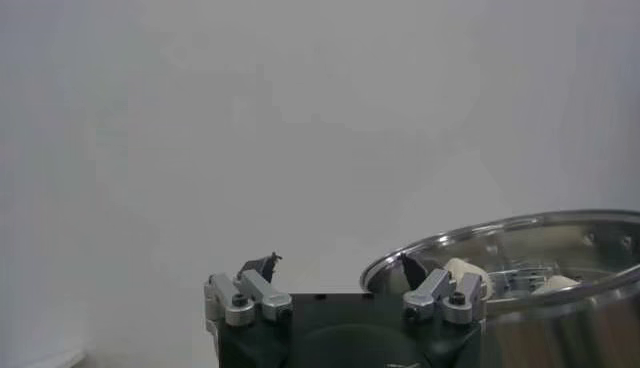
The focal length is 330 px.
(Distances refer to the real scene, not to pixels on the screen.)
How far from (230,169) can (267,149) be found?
89 mm

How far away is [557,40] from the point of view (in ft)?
2.318

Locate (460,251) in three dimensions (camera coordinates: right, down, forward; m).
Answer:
(0.200, 0.095, 0.471)

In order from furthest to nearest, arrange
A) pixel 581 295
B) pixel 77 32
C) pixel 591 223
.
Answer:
pixel 77 32 > pixel 591 223 > pixel 581 295

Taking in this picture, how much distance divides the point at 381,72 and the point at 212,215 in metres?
0.473

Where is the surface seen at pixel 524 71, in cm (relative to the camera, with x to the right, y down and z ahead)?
(43.9, -24.6, 70.5)

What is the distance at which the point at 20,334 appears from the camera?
69.6 cm

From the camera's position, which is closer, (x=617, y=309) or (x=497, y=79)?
(x=617, y=309)

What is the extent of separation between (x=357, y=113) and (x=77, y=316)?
29.13 inches

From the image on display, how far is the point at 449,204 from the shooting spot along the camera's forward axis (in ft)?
2.303

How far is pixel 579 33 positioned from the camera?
70.7cm

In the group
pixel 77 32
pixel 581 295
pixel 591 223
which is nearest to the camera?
pixel 581 295

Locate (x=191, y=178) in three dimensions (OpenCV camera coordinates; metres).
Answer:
(-0.277, -0.015, 0.699)

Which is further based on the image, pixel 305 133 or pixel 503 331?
pixel 305 133

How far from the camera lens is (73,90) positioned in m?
0.692

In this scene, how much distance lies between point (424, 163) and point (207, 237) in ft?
1.605

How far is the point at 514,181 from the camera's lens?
0.702 m

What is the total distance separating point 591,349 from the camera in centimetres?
21.5

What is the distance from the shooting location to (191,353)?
698mm

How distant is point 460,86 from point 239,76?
0.474 metres

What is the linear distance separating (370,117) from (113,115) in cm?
54.8

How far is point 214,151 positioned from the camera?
2.294 feet
